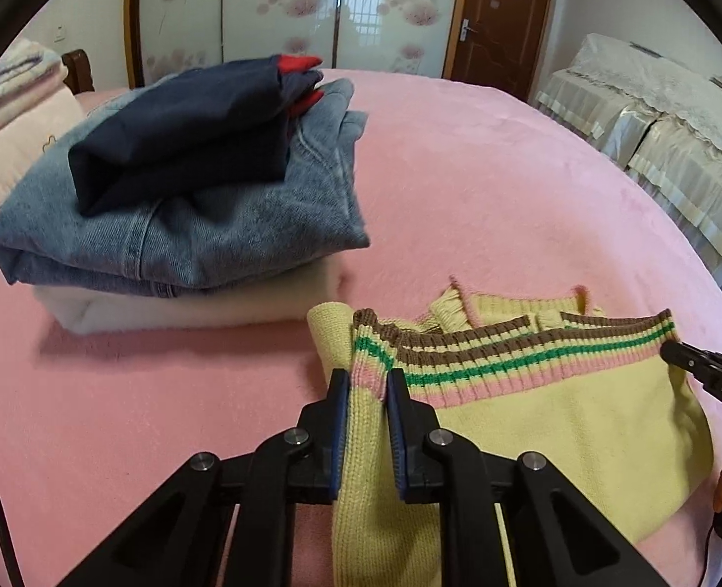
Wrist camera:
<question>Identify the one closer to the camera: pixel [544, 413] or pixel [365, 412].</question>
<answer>pixel [365, 412]</answer>
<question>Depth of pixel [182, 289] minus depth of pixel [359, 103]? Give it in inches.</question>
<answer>approximately -17.6 in</answer>
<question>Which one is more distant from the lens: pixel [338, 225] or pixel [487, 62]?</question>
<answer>pixel [487, 62]</answer>
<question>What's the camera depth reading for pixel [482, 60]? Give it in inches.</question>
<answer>approximately 74.2 in</answer>
